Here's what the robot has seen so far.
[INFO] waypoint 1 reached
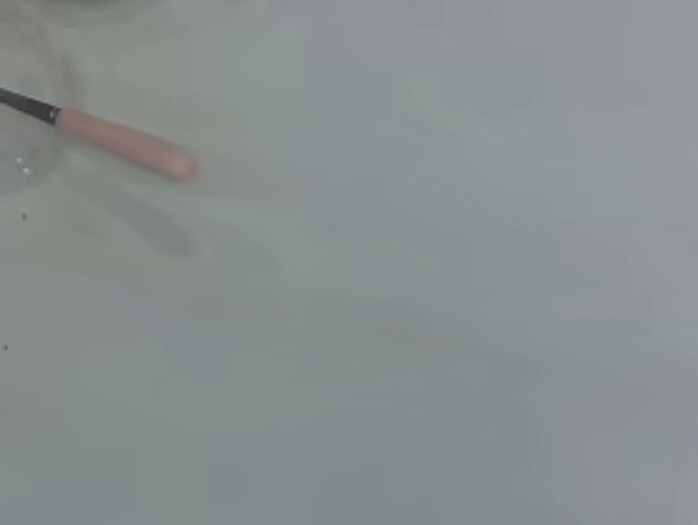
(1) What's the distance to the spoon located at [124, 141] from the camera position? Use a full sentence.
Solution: The spoon located at [124, 141] appears at a camera distance of 57.0 centimetres.
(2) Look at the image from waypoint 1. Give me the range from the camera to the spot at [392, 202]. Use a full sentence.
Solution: From the lens, the spot at [392, 202] is about 57.6 centimetres away.
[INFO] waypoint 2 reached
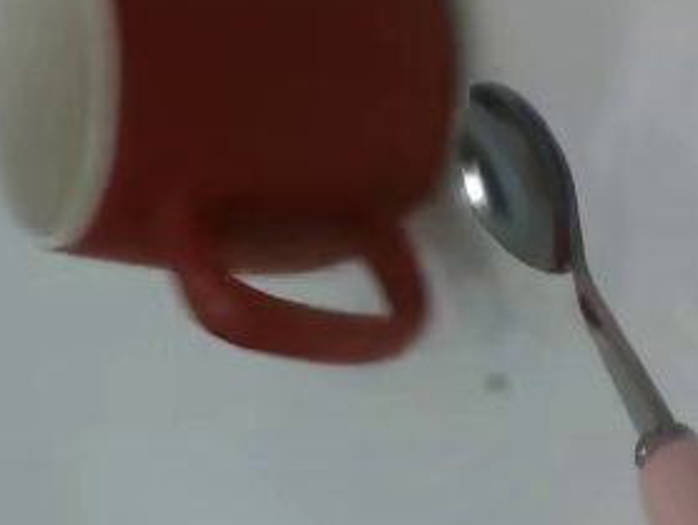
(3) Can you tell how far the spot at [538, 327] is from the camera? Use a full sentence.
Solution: From where the picture was taken, the spot at [538, 327] is about 34.1 centimetres away.
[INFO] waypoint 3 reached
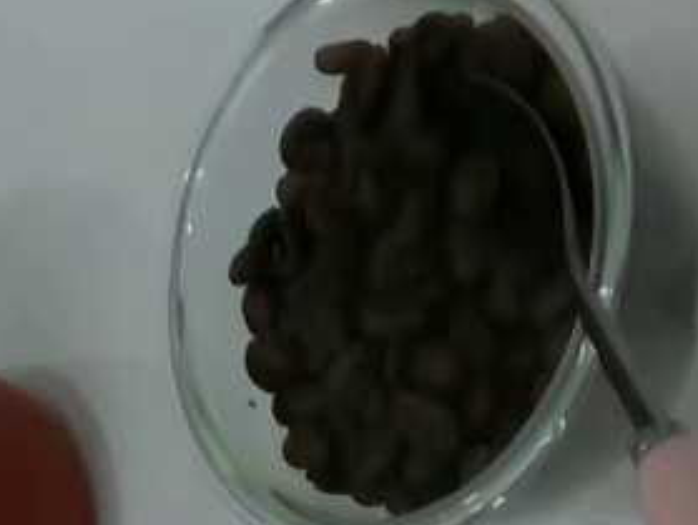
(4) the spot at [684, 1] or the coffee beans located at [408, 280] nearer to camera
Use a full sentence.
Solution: Looking at the spot at [684, 1] and the coffee beans located at [408, 280], the camera sits closer to the coffee beans located at [408, 280].
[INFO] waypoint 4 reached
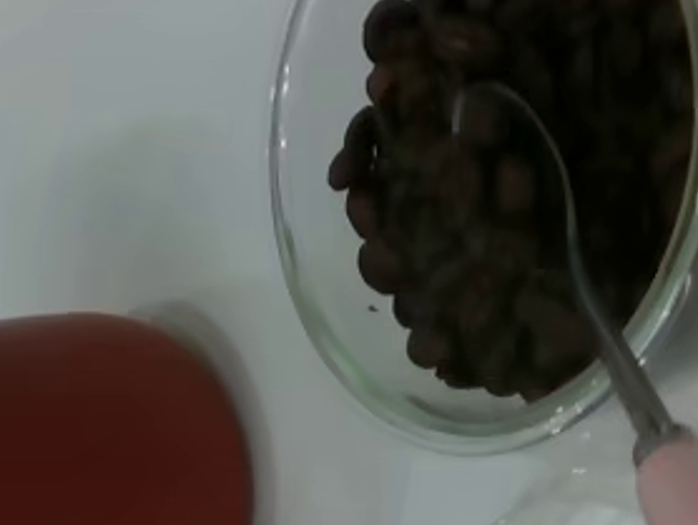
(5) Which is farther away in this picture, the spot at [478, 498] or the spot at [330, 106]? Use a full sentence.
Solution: Depth comparison of the spot at [478, 498] and the spot at [330, 106]: the farther is the spot at [478, 498].
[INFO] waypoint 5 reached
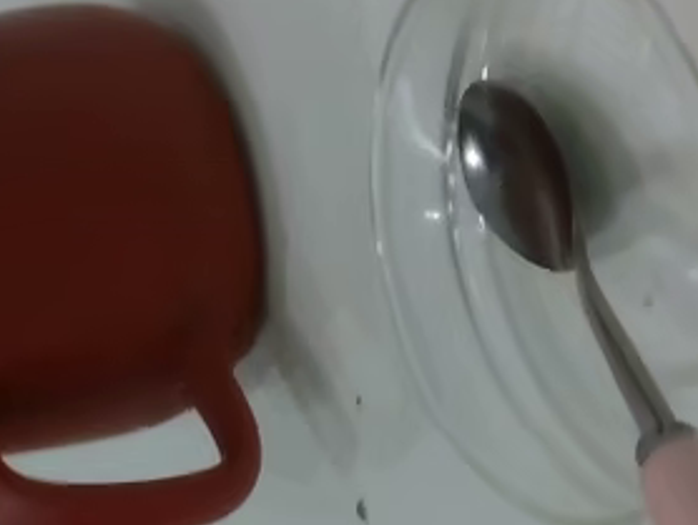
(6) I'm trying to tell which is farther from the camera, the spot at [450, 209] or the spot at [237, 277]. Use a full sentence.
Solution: Looking at the spot at [450, 209] and the spot at [237, 277], the one further back is the spot at [237, 277].
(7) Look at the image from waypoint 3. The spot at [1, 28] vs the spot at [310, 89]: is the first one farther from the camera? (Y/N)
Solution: Y
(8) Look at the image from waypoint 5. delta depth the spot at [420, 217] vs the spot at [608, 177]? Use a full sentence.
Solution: The spot at [420, 217] is more remote from the camera than the spot at [608, 177] by 5.0 centimetres.
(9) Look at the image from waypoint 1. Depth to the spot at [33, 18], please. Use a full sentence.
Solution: The range from the camera to the spot at [33, 18] is 59.5 centimetres.
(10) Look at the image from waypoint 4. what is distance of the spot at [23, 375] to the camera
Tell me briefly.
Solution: The spot at [23, 375] is at a depth of 35.1 centimetres.
